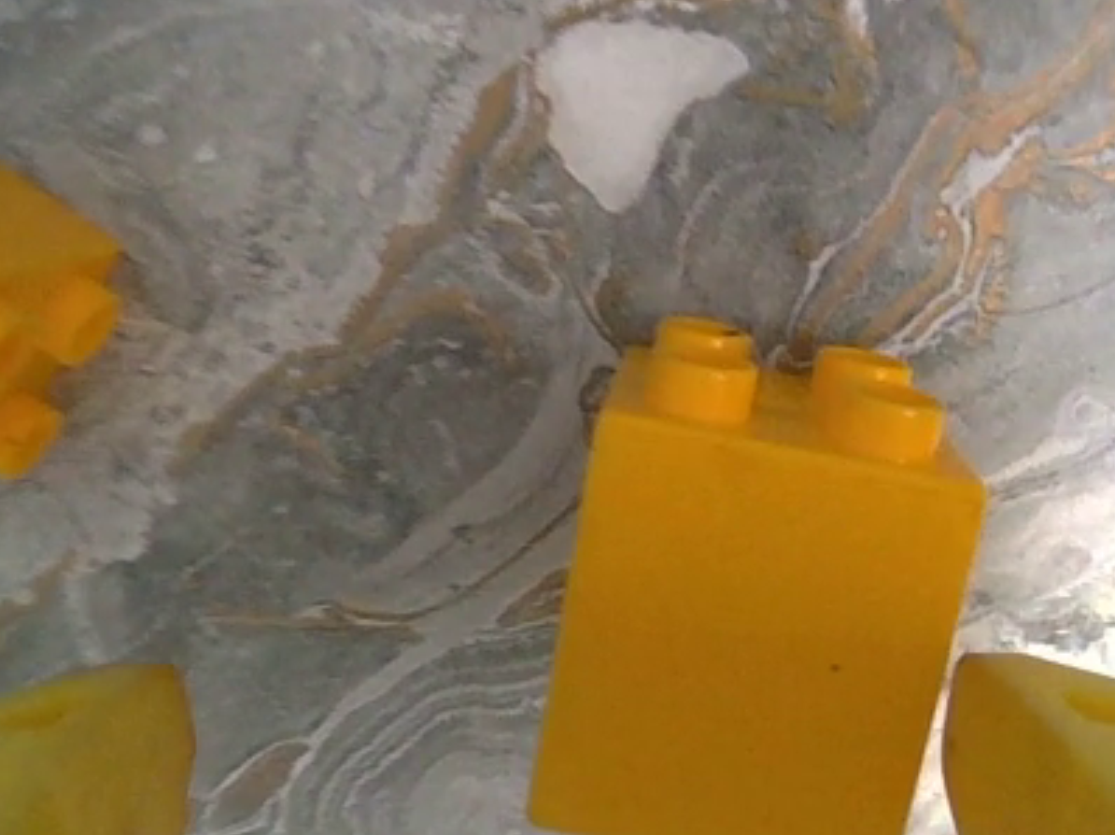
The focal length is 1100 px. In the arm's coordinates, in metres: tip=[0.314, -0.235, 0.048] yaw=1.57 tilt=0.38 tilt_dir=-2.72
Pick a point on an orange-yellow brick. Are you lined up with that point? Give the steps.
Orange-yellow brick: pixel (777, 522)
Where the gripper would land: (563, 716)
Error right in the picture ≈ 0.017 m
Error up in the picture ≈ 0.018 m
Picture right, in the arm's axes = (cos(yaw), sin(yaw)) = (cos(1.57), sin(1.57)) = (0.001, 1.000)
Picture up, in the arm's axes = (-sin(yaw), cos(yaw)) = (-1.000, 0.001)
Move = error right · picture right + error up · picture up = 0.017 · (0.001, 1.000) + 0.018 · (-1.000, 0.001) = (-0.018, 0.017) m
New position = tip + move = (0.314, -0.235) + (-0.018, 0.017) = (0.296, -0.218) m
Length of the move = √((-0.018)² + 0.017²) = 0.025 m
Lined up (within 0.02 m)? 0.025 ≥ 0.02, so no
